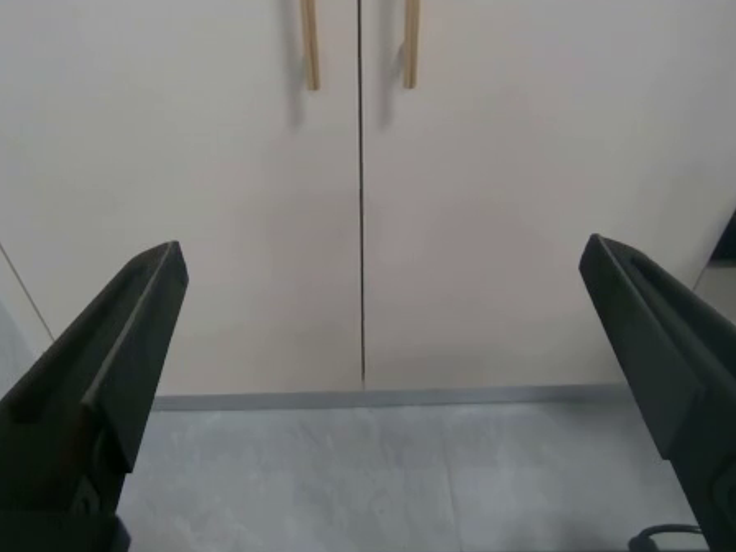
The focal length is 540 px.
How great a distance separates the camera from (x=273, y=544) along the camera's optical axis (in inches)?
27.42

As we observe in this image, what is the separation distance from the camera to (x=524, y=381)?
75.0 centimetres

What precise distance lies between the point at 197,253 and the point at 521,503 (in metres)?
0.550

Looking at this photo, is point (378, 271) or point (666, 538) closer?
point (378, 271)

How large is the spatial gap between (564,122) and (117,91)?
39.5 cm

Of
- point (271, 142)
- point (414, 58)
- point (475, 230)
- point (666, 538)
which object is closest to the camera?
point (414, 58)

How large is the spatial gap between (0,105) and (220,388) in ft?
1.399

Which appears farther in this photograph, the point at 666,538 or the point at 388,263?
the point at 666,538

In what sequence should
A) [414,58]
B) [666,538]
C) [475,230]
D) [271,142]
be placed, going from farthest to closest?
[666,538] → [475,230] → [271,142] → [414,58]

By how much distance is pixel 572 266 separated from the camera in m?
0.612

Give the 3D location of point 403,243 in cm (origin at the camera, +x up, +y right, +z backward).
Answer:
(3.4, 3.6, -57.3)

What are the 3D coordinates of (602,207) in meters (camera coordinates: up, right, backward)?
(0.070, 0.239, -0.557)

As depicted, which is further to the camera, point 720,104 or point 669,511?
point 669,511

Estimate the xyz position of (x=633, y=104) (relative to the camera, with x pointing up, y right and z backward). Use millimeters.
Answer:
(152, 234, -482)

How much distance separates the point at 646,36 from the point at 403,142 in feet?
0.702

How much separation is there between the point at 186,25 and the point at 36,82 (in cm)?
14.4

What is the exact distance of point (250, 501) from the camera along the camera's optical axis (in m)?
0.739

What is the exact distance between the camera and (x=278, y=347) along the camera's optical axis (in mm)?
676

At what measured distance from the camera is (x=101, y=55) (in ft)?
1.407

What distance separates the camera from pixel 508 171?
0.522m

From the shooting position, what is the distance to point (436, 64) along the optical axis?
0.449 m

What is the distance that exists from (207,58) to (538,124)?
0.293m

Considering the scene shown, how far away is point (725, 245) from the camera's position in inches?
24.12
